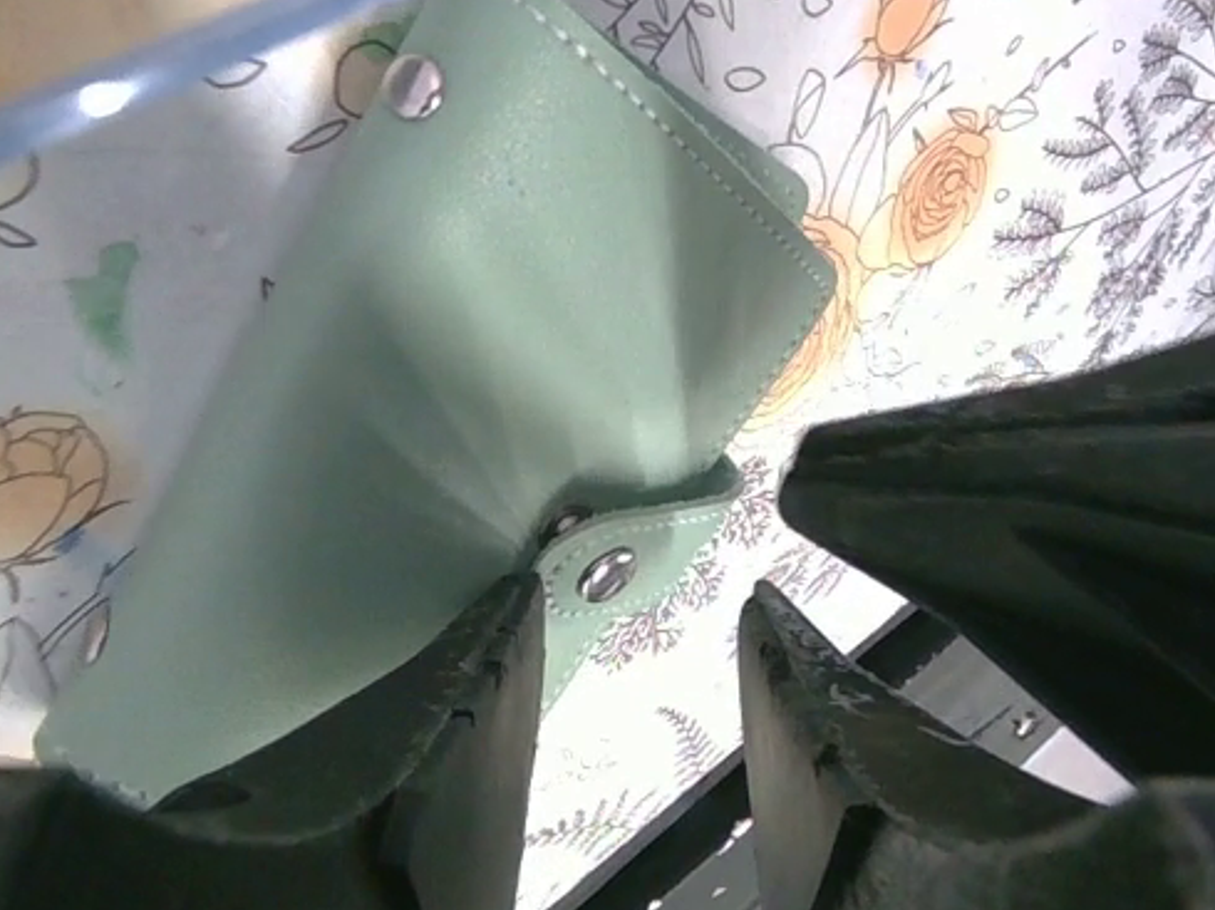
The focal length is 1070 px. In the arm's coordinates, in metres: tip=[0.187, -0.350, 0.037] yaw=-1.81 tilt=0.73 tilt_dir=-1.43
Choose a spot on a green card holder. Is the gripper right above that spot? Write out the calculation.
Green card holder: at (516, 348)
Spot straight below the gripper: (598, 569)
Error right in the image ≈ -0.009 m
Error up in the image ≈ 0.039 m
Image right, in the arm's axes = (cos(yaw), sin(yaw)) = (cos(-1.81), sin(-1.81)) = (-0.237, -0.972)
Image up, in the arm's axes = (-sin(yaw), cos(yaw)) = (0.972, -0.237)
Move = error right × image right + error up × image up = -0.009 × (-0.237, -0.972) + 0.039 × (0.972, -0.237) = (0.040, 0.000) m
Target = tip + move = (0.187, -0.350) + (0.040, 0.000) = (0.227, -0.350) m
Distance to move = √(0.040² + 0.000²) = 0.040 m
Lined up (within 0.02 m)? 0.040 ≥ 0.02, so no
